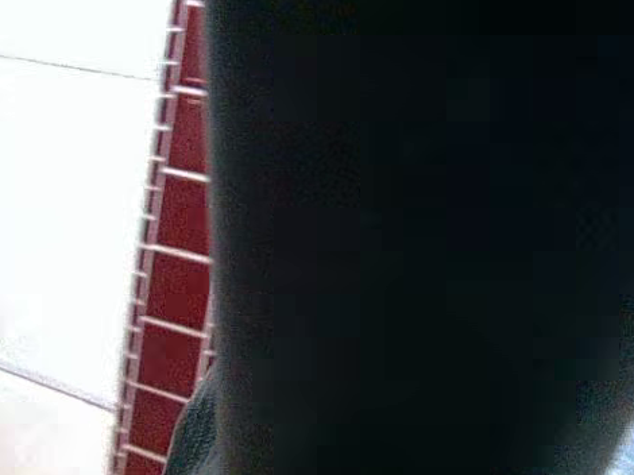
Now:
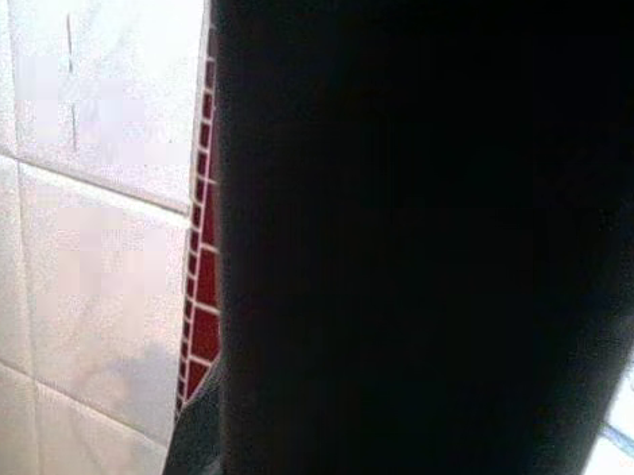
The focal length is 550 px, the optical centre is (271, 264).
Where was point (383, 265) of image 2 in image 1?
out of view
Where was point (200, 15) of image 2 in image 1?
[133, 240]
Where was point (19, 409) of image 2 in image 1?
out of view
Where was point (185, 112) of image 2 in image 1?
[114, 321]
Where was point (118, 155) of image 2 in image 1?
[43, 353]
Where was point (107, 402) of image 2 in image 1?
out of view
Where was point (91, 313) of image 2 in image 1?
out of view
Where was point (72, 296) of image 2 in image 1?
out of view
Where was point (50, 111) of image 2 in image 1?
out of view
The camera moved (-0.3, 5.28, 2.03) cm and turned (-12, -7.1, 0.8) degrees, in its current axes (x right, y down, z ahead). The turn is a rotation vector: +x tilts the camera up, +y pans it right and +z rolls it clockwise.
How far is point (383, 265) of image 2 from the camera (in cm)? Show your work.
Same point in image 1: out of view, so can't triangulate
Depth ≈ 6.6 cm
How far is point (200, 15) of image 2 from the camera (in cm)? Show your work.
Same point in image 1: (133, 240)
Lens distortion: small
With the camera's turn undone = (133, 240) rotated by (12, 7.1, -0.8) degrees = (200, 125)
Shift in y = 125 − 15 = 110 px
Pixels from centre = 125 − 264 = -139 px
Depth = (focal length × move down − pixels from centre × move ahead) / shift = (550 × 5.28 − (-139) × 2.03) / 110 = (2904 − (-282.17)) / 110 = 3186.17 / 110 = 29.0 cm
